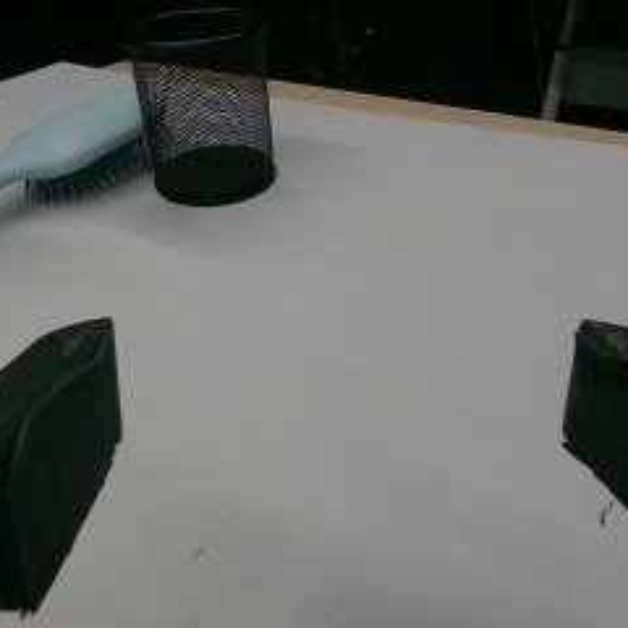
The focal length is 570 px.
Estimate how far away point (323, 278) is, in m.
0.29
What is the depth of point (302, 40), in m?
1.65
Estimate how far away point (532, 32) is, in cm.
157.3
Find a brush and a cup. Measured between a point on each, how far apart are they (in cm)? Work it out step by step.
Brush: at (79, 153), depth ≈ 35.7 cm
Cup: at (194, 48), depth ≈ 29.8 cm
Difference across the image ≈ 9.1 cm
Depth difference = 35.7 − 29.8 = 5.9 cm
Total distance = √(difference across the image² + depth difference²) = √(9.1² + 5.9²) = 10.8 cm
